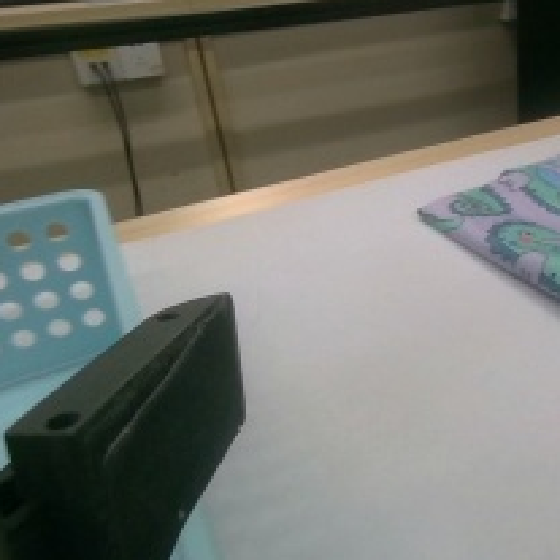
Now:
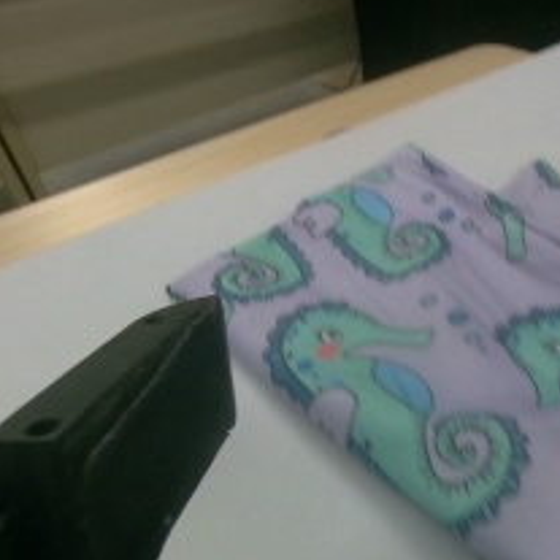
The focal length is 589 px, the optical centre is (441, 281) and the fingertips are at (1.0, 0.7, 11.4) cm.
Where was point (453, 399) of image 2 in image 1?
out of view
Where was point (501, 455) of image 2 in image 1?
out of view
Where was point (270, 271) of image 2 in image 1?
[484, 205]
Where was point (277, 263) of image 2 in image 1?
[488, 202]
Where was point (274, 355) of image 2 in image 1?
[493, 239]
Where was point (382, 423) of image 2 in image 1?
out of view
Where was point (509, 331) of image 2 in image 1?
out of view
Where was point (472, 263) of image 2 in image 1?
out of view
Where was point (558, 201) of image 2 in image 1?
out of view
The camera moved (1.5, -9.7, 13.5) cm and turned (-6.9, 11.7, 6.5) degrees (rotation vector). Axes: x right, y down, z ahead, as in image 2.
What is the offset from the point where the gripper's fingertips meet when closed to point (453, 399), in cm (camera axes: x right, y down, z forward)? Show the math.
Same point in image 1: out of view, so can't triangulate
Depth: about 19.9 cm
Right of the camera = (x - centre x) * depth / focal length = (453 - 441) * 19.9 / 589 = 0.4 cm
Down from the camera = (y - centre y) * depth / focal length = (399 - 281) * 19.9 / 589 = 4.0 cm
From the fingertips = (right, down, depth) - fingertips = (0.4, 4.0, 19.9) - (1.0, 0.7, 11.4) = (-0.6, 3.3, 8.5) cm
Between the fingers? no
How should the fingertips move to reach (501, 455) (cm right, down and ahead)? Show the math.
Same point in image 1: out of view, so can't triangulate
Depth: about 17.0 cm
Right of the camera = (x - centre x) * depth / focal length = (501 - 441) * 17.0 / 589 = 1.7 cm
Down from the camera = (y - centre y) * depth / focal length = (455 - 281) * 17.0 / 589 = 5.0 cm
From the fingertips = (right, down, depth) - fingertips = (1.7, 5.0, 17.0) - (1.0, 0.7, 11.4) = (0.7, 4.3, 5.6) cm
Between the fingers? no
